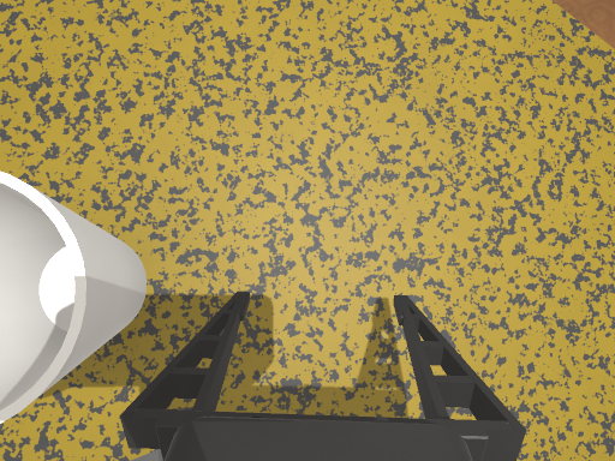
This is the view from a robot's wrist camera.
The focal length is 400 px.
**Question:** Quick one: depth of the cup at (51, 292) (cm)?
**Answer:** ~19.1 cm

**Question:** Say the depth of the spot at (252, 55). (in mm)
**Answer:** ~218 mm

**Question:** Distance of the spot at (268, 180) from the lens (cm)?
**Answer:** ~21.1 cm

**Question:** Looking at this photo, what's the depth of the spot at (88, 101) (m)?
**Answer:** ~0.207 m

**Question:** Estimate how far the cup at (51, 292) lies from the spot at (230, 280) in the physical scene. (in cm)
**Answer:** ~8.5 cm

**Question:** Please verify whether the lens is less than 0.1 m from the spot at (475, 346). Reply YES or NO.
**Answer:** NO

